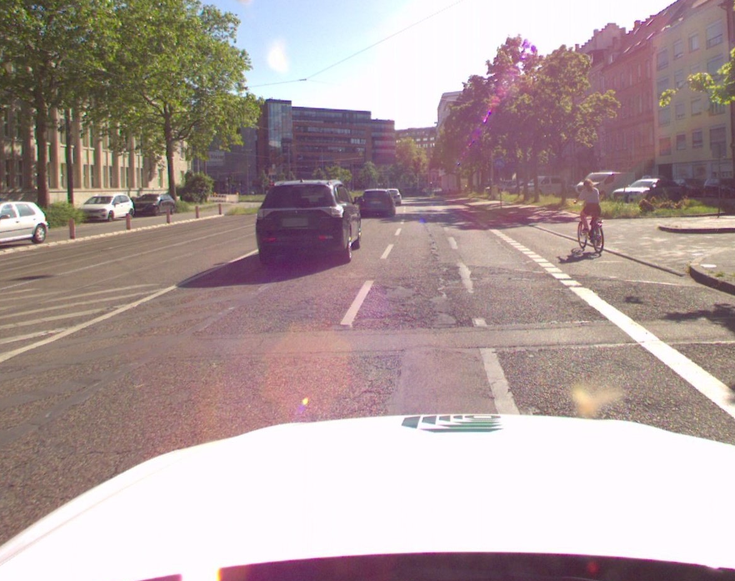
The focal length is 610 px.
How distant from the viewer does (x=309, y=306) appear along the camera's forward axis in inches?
330

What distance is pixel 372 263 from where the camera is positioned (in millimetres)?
12258

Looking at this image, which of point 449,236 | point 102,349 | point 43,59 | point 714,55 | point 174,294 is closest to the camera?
point 102,349

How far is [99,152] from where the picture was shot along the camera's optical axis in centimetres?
5590

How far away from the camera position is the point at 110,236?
76.0 feet

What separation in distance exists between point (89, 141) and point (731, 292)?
56.7 m

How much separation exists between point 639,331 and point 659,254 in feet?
22.8

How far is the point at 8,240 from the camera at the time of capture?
781 inches

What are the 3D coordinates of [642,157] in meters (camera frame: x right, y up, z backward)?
(28.80, 13.41, -58.97)

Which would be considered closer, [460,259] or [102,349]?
[102,349]

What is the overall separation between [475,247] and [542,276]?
4750 millimetres

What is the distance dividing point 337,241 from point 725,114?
44.1 meters

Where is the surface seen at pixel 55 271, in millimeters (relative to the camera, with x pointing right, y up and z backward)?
(-6315, 505, -13558)

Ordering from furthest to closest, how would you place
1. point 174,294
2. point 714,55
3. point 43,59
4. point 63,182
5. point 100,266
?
point 63,182 → point 714,55 → point 43,59 → point 100,266 → point 174,294

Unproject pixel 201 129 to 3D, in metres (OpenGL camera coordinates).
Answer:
(-14.52, 14.27, -54.72)

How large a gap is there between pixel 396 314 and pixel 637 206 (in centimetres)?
1945

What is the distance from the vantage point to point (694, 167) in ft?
160

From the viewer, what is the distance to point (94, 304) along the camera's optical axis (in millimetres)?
9240

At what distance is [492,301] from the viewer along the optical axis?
8053 millimetres

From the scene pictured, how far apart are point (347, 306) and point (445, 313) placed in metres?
1.38

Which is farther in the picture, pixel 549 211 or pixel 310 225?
pixel 549 211

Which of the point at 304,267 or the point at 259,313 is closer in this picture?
the point at 259,313

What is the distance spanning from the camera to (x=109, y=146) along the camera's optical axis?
2017 inches
